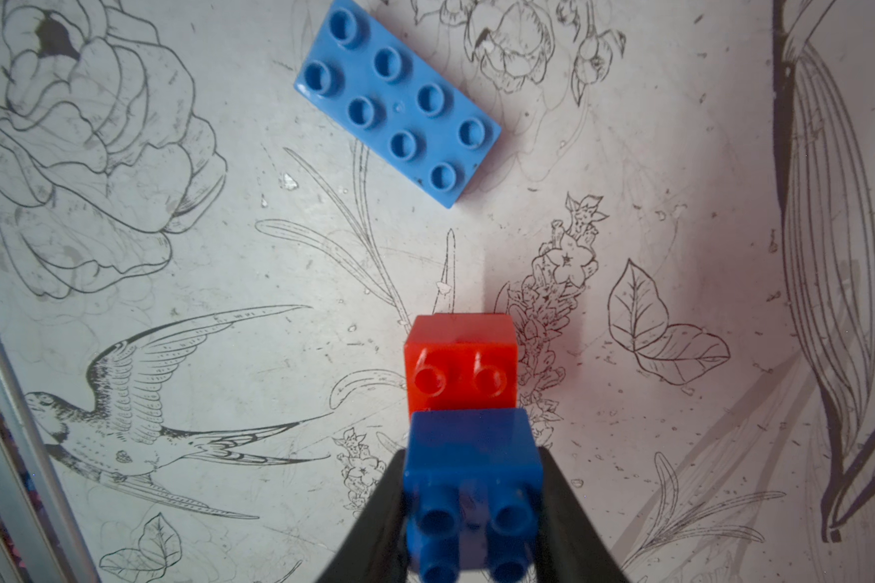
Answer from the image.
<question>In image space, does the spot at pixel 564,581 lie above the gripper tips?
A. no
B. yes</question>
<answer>A</answer>
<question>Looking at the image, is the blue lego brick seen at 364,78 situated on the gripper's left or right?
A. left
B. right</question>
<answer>A</answer>
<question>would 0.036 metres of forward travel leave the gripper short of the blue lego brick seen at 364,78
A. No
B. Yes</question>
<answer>B</answer>
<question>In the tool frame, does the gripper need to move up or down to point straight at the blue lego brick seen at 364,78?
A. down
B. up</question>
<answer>B</answer>
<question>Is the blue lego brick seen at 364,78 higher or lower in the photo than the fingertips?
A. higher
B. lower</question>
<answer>A</answer>
